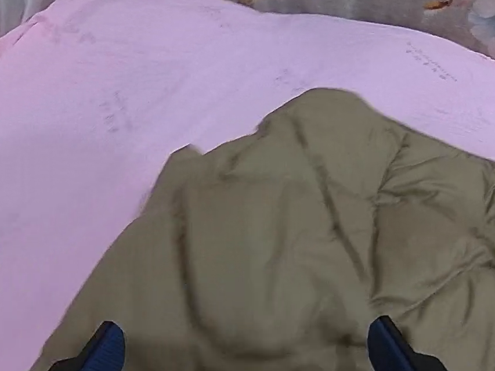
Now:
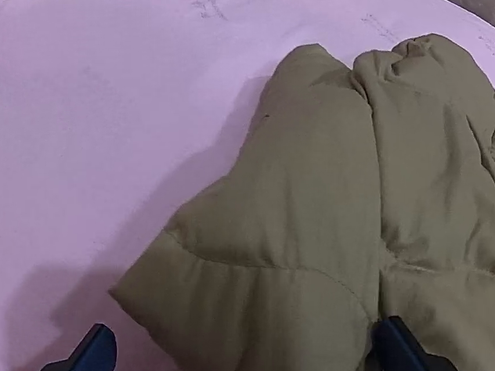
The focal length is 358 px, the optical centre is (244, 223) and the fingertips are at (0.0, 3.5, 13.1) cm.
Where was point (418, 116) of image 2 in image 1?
[240, 212]
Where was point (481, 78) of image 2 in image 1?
[369, 116]
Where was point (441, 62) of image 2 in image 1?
[299, 127]
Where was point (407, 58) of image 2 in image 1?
[259, 140]
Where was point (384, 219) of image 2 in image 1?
[201, 323]
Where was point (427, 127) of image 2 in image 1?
[252, 220]
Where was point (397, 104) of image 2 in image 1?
[212, 209]
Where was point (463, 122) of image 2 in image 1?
[310, 193]
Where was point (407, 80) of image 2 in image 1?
[242, 172]
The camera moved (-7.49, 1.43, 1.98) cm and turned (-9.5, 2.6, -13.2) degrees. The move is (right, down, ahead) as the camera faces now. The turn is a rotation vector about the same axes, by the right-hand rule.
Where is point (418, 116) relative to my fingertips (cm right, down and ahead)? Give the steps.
Same point in image 1: (240, 212)
Lens distortion: too large to triangulate
Depth by eye ≈ 14.0 cm
Right of the camera ≈ 7.7 cm
Down from the camera ≈ -4.7 cm
From the fingertips = (right, down, depth) - fingertips = (7.7, -4.7, 14.0) - (0.0, 3.5, 13.1) = (7.7, -8.2, 0.9) cm
Would closing now pinch that exact spot? no
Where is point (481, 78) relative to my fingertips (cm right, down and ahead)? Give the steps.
Same point in image 1: (369, 116)
Lens distortion: too large to triangulate
Depth by eye ≈ 19.3 cm
Right of the camera ≈ 16.5 cm
Down from the camera ≈ -10.1 cm
From the fingertips = (right, down, depth) - fingertips = (16.5, -10.1, 19.3) - (0.0, 3.5, 13.1) = (16.5, -13.6, 6.2) cm
Would closing now pinch that exact spot? no
